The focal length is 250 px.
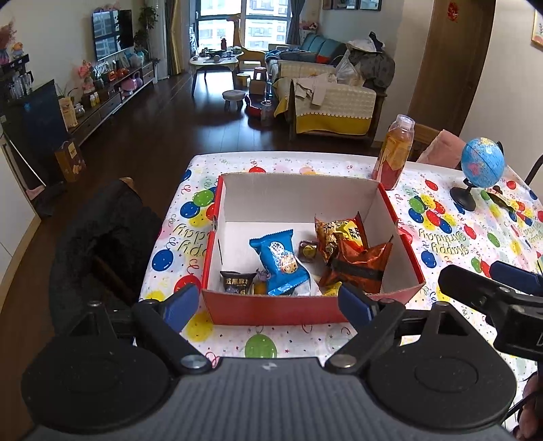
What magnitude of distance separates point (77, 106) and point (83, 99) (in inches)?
8.66

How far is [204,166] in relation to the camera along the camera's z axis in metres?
0.601

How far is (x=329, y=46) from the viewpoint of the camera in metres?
2.596

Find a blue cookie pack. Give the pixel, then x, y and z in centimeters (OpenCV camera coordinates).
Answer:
[279, 261], at (1.4, 4.6, 33.4)

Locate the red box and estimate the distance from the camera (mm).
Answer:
[271, 309], 294 mm

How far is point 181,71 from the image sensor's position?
388.6cm

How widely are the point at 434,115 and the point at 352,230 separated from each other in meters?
2.468

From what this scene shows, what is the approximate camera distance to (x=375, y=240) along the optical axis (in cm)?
43.1

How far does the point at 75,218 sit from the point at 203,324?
1.168 ft

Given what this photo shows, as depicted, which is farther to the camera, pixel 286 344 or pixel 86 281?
pixel 86 281

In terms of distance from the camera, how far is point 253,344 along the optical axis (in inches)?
12.80

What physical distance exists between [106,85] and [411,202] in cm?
327.0

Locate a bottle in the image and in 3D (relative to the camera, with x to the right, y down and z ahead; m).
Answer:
(393, 152), at (0.285, -0.168, 0.514)

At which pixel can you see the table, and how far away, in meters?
(441,244), 0.466 meters

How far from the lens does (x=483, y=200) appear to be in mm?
588

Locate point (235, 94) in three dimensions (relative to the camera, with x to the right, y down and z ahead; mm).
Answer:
(-380, -1512, 2626)

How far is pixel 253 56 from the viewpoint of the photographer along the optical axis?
370.6cm

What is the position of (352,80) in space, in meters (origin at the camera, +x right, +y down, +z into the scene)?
(0.706, -1.234, 1.822)

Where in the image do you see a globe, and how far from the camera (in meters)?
(481, 163), 0.458 meters

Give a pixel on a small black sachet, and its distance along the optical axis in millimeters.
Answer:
(237,281), 357 millimeters

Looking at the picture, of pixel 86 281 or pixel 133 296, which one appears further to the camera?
pixel 133 296

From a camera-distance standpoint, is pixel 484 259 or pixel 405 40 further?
pixel 405 40

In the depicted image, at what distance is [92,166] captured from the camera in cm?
183.4
